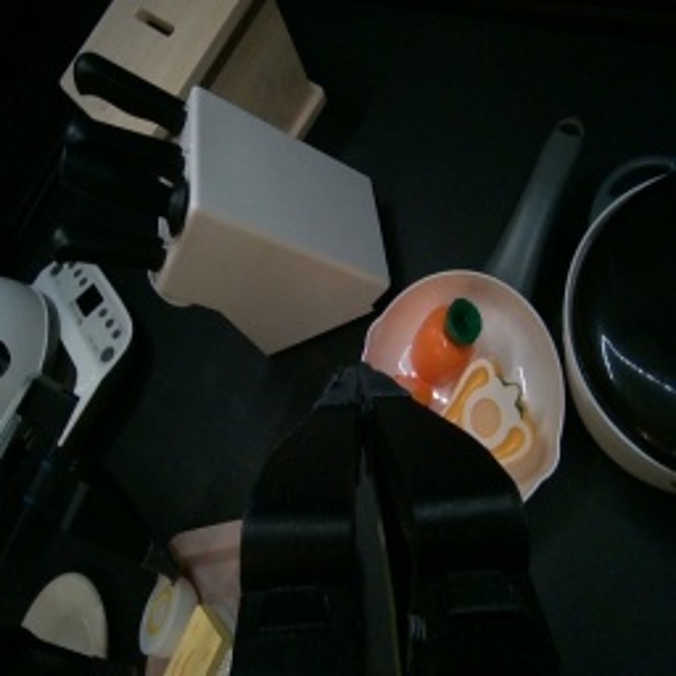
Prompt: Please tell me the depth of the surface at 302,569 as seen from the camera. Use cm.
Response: It's about 7.1cm away.

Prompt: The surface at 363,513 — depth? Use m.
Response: About 0.320m.

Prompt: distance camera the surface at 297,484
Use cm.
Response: 8.0cm from the camera.

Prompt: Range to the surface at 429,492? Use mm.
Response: About 76mm.

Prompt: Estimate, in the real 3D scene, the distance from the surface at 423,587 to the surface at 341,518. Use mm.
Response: About 17mm, straight-line.

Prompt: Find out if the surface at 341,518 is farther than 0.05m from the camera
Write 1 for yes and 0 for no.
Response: 1

